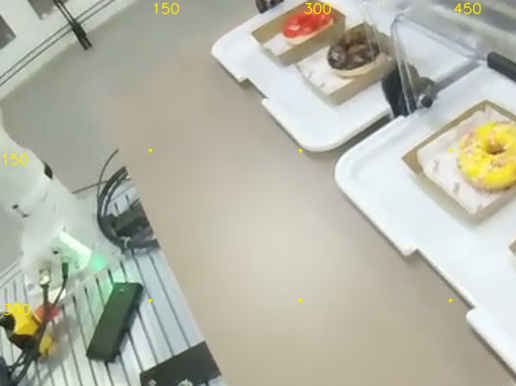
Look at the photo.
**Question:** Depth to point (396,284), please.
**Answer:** 55.0 centimeters

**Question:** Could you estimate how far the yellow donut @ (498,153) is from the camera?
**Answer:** 56.2 centimeters

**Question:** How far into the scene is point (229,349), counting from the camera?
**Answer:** 58.7 centimeters

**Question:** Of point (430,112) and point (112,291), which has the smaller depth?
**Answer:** point (430,112)

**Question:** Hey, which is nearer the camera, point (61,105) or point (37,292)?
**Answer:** point (37,292)

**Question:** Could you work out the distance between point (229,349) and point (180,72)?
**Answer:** 65.2 centimeters

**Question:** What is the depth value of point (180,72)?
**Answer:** 106.9 centimeters

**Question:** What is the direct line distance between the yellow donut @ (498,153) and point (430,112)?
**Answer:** 13.5 centimeters

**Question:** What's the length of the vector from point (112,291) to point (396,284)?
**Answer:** 56.2 centimeters

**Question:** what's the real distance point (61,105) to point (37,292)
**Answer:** 259.9 centimeters

